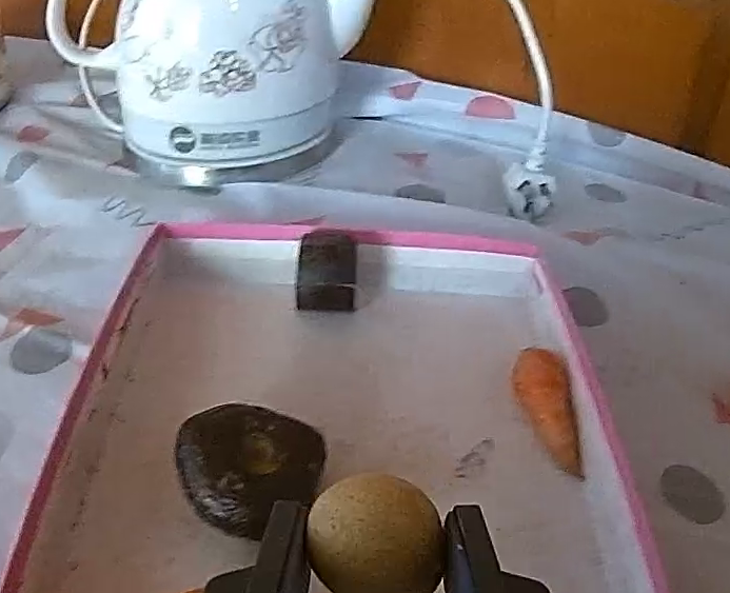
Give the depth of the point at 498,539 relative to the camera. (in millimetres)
I'd estimate 201 millimetres.
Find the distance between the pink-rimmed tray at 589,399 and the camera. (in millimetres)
Somewhere near 224 millimetres.
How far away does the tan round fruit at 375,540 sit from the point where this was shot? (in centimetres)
About 10.2 centimetres from the camera.
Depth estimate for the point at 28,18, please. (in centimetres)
Approximately 56.0 centimetres.
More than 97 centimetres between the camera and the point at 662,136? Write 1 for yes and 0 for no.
0
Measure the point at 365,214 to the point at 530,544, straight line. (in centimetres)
Around 20.1 centimetres, point to point.
